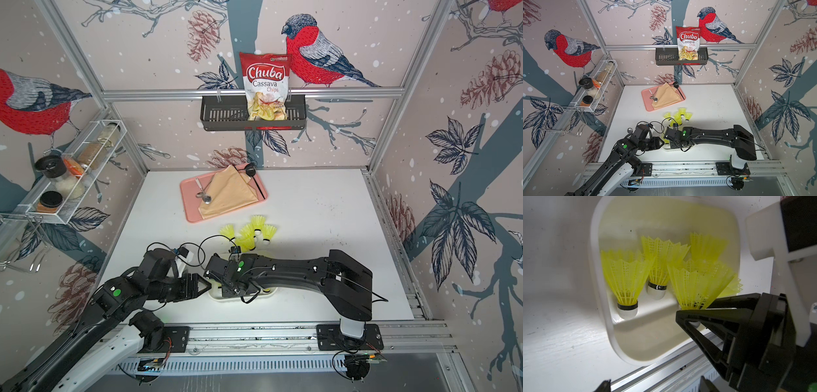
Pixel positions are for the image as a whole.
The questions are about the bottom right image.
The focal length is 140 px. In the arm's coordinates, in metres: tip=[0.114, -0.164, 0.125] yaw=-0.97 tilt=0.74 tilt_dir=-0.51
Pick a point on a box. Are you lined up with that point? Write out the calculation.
Box: at (596, 244)
Where the gripper would land if it went straight down: (623, 355)
Gap right in the image ≈ -0.018 m
Gap up in the image ≈ 0.089 m
Image right, in the arm's axes = (cos(yaw), sin(yaw)) = (cos(-0.97), sin(-0.97)) = (0.565, -0.825)
Image up, in the arm's axes = (-sin(yaw), cos(yaw)) = (0.825, 0.565)
Move = gap right · image right + gap up · image up = -0.018 · (0.565, -0.825) + 0.089 · (0.825, 0.565) = (0.063, 0.065) m
Goal = tip + move = (0.114, -0.164) + (0.063, 0.065) = (0.177, -0.099) m
Length of the move = √(0.063² + 0.065²) = 0.091 m
Lined up (within 0.02 m)? 0.091 ≥ 0.02, so no
